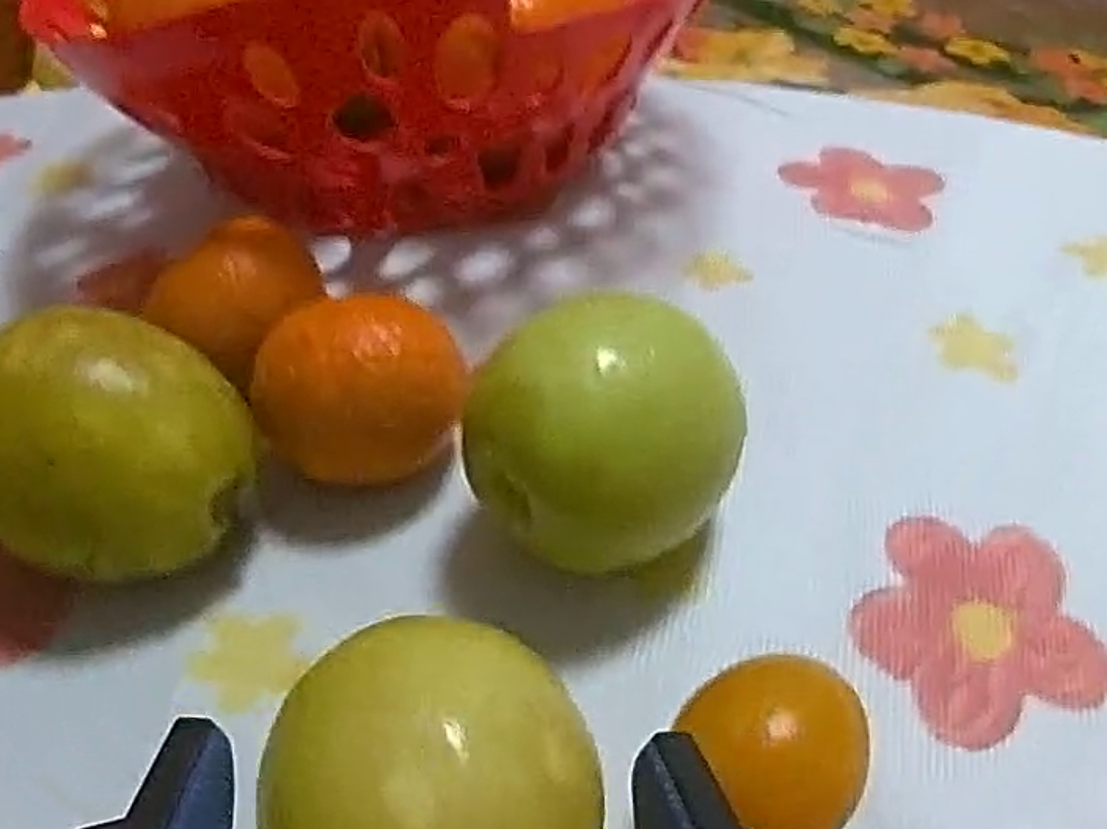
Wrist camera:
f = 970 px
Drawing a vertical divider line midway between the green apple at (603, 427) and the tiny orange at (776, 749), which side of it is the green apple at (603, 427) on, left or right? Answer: Left
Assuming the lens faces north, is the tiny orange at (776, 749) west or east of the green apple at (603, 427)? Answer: East
